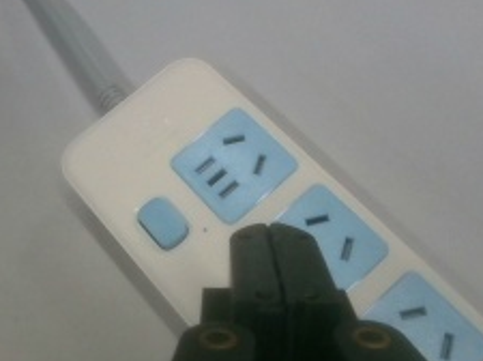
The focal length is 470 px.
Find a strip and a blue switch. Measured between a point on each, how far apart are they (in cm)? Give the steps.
Strip: pixel (121, 149), depth: about 17.3 cm
Blue switch: pixel (162, 224), depth: about 16.1 cm
Offset across the image: about 3.3 cm
Depth offset = 17.3 - 16.1 = 1.2 cm
Straight-line distance = sqrt(offset across the image^2 + depth offset^2) = sqrt(3.3^2 + 1.2^2) = 3.5 cm
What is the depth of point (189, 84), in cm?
17.9
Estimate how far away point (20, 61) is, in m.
0.225
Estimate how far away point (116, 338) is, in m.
0.181
